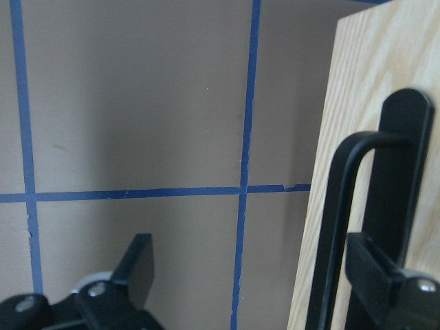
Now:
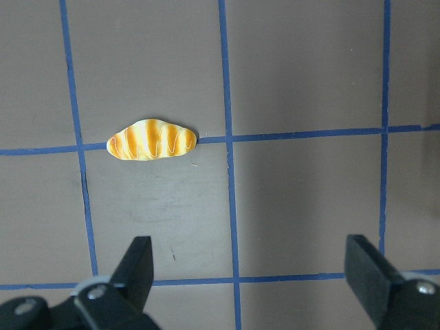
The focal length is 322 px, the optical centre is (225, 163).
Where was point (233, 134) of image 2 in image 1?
[38, 191]
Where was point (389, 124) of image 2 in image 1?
[248, 183]
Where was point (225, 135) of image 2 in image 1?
[25, 193]
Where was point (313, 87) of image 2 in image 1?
[156, 133]
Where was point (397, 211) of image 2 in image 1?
[252, 280]
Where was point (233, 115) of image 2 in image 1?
[37, 163]
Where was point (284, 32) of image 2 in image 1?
[115, 54]
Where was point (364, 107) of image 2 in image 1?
[220, 162]
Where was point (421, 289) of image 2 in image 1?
on the gripper
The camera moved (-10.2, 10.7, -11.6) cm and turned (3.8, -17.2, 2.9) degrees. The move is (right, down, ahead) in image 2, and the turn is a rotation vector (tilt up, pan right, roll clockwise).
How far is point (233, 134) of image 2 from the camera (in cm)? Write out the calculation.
Same point in image 1: (38, 191)
Lens distortion: small
Without the rotation = (38, 191) rotated by (-3.8, 17.2, -2.9) degrees = (152, 215)
Parallax in x = 152 − 233 = -81 px
Pixels from centre = 152 − 225 = -73 px
Depth = (focal length × move right − pixels from centre × move ahead) ÷ parallax = (322 × (-10.2) − (-73) × (-11.6)) ÷ (-81) = (-3284.4 − 846.8) ÷ (-81) = -4131.2 ÷ (-81) = 51.0 cm
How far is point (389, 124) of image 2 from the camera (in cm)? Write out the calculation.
Same point in image 1: (248, 183)
Lens distortion: small
Without the rotation = (248, 183) rotated by (-3.8, 17.2, -2.9) degrees = (353, 203)
Parallax in y = 203 − 124 = 79 px
Pixels from centre = 203 − 163 = 40 px
Depth = (focal length × move down − pixels from centre × move ahead) ÷ parallax = (322 × 10.7 − 40 × (-11.6)) ÷ 79 = (3445.4 − (-464)) ÷ 79 = 3909.4 ÷ 79 = 49.5 cm
